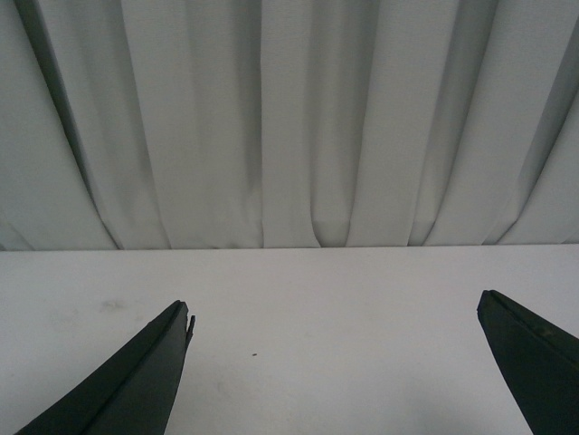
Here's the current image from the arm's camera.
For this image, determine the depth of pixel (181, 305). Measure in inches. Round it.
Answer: About 4 inches
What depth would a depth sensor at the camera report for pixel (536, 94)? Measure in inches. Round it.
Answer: About 15 inches
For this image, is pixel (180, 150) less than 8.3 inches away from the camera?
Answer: No
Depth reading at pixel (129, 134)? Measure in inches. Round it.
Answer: About 17 inches
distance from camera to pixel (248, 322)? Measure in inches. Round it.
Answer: About 17 inches
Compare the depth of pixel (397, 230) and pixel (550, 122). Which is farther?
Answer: Pixel (397, 230)
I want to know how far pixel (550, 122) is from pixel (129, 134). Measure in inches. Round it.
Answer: About 20 inches
